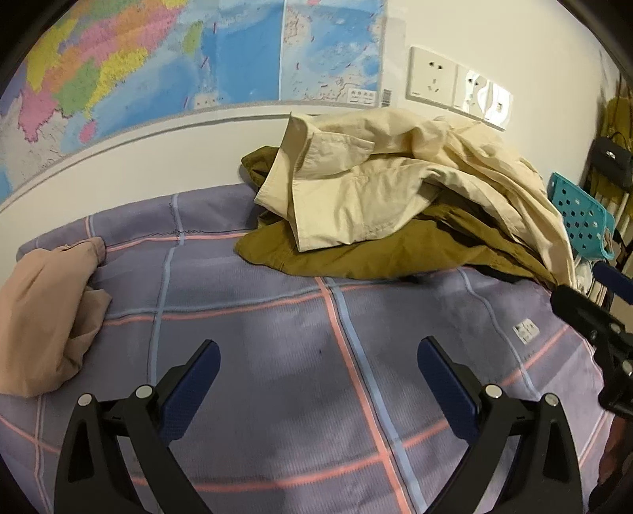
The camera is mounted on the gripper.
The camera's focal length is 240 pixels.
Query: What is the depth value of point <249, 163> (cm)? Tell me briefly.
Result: About 27.4 cm from the camera.
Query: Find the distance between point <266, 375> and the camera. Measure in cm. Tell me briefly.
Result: It's roughly 17.2 cm from the lens.
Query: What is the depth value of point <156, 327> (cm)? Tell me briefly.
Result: About 18.9 cm from the camera.
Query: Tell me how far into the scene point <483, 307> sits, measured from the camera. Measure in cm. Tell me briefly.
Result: Maybe 22.0 cm.
